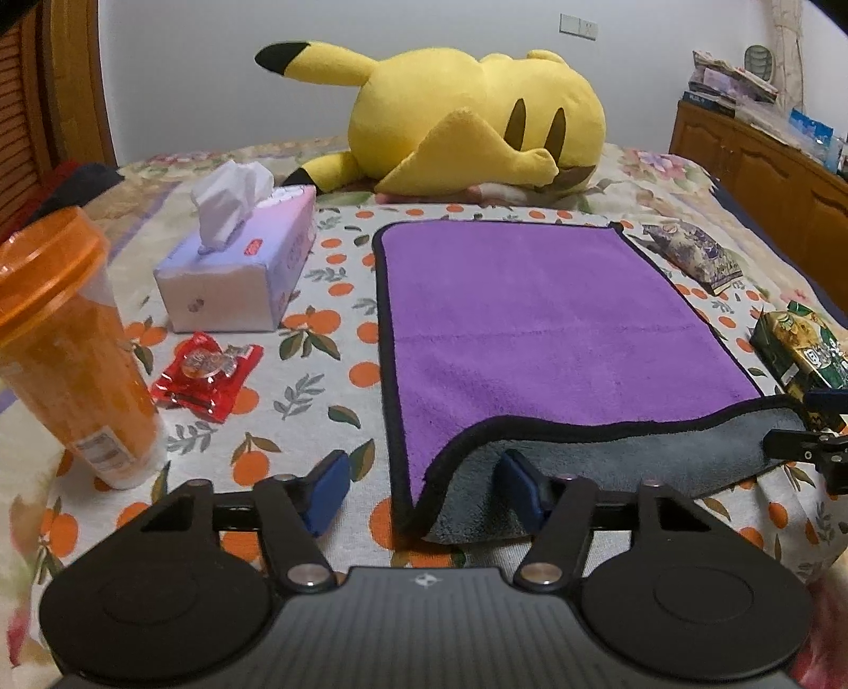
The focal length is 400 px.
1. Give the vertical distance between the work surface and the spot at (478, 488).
Approximately 1.3 inches
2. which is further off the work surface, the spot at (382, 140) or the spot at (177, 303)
The spot at (382, 140)
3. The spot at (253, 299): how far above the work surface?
Approximately 1.1 inches
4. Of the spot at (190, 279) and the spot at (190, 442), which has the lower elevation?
The spot at (190, 442)
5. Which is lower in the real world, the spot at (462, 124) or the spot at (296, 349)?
The spot at (296, 349)
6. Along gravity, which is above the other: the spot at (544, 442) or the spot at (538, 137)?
The spot at (538, 137)
